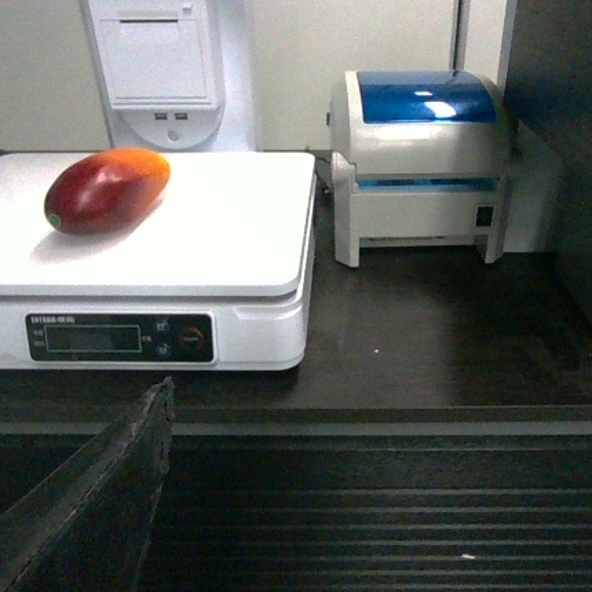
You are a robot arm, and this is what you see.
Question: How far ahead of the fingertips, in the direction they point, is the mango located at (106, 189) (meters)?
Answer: 0.300 m

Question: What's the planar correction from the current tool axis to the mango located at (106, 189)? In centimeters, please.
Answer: 18.6 cm to the left, 8.0 cm down

